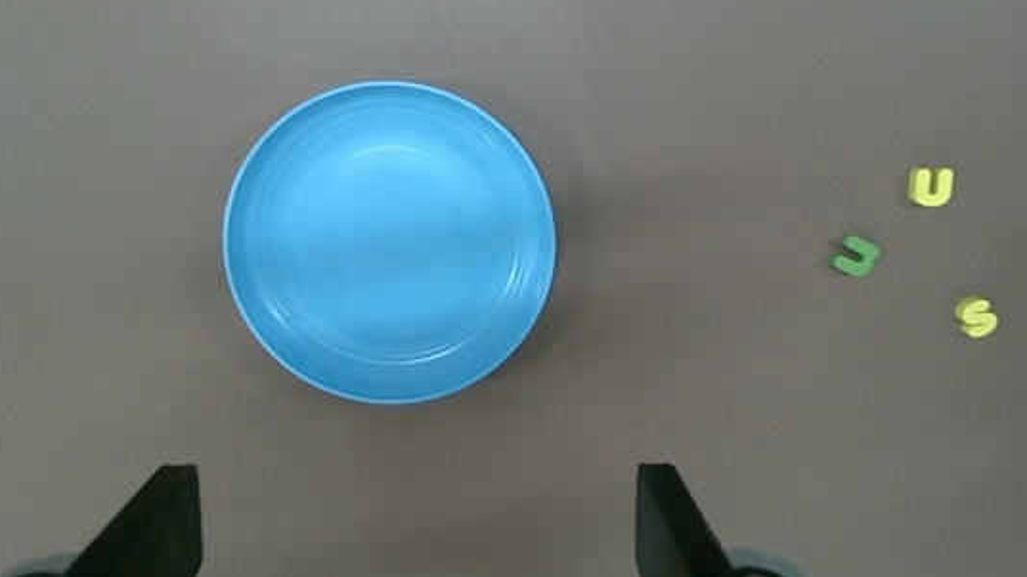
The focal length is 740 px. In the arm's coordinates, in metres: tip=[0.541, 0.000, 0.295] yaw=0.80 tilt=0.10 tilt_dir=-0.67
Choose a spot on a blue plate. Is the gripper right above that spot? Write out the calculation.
Blue plate: at (391, 224)
Spot straight below the gripper: (445, 209)
Error right in the picture ≈ -0.034 m
Error up in the picture ≈ -0.009 m
Picture right, in the arm's axes = (cos(yaw), sin(yaw)) = (cos(0.80), sin(0.80)) = (0.697, 0.717)
Picture up, in the arm's axes = (-sin(yaw), cos(yaw)) = (-0.717, 0.697)
Move = error right × picture right + error up × picture up = -0.034 × (0.697, 0.717) + (-0.009) × (-0.717, 0.697) = (-0.017, -0.031) m
New position = tip + move = (0.541, 0.000) + (-0.017, -0.031) = (0.524, -0.031) m
Length of the move = √((-0.017)² + (-0.031)²) = 0.035 m
Lined up (within 0.02 m)? 0.035 ≥ 0.02, so no
